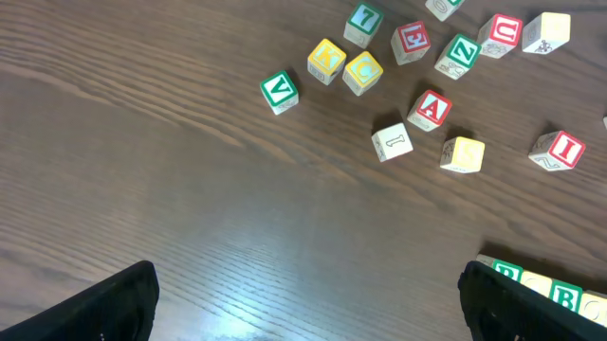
Are my finger tips less than 50 cm off from the yellow-faced cube at (x=462, y=150)? Return a boolean. True
Which way must you shift to be aligned with the block at (x=557, y=151): left or right? Right
Is the block at (x=557, y=151) still farther away than 40 cm along the line the tool tip is pointing? Return a boolean. False
